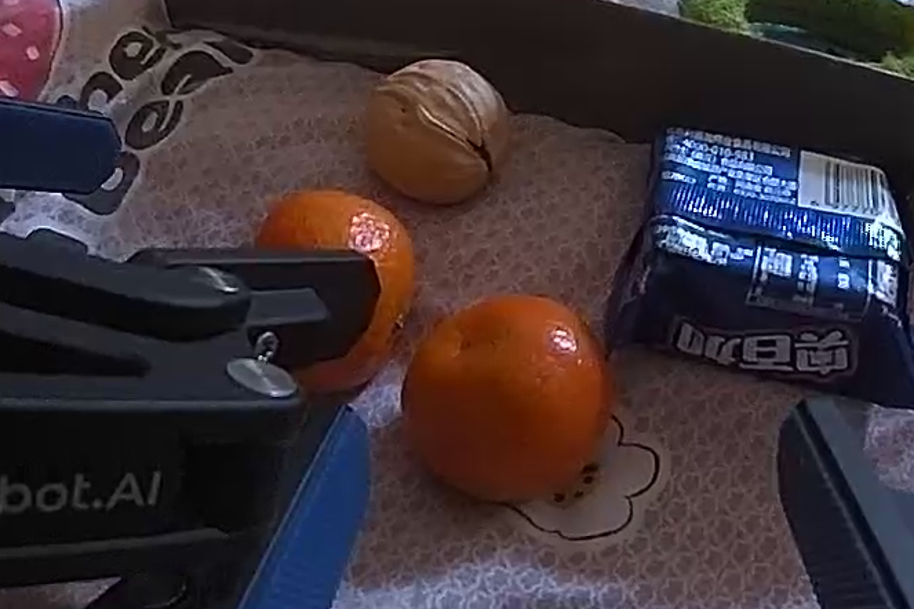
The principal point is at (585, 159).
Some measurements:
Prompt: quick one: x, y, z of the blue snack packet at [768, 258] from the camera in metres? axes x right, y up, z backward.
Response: (0.034, -0.010, -0.152)

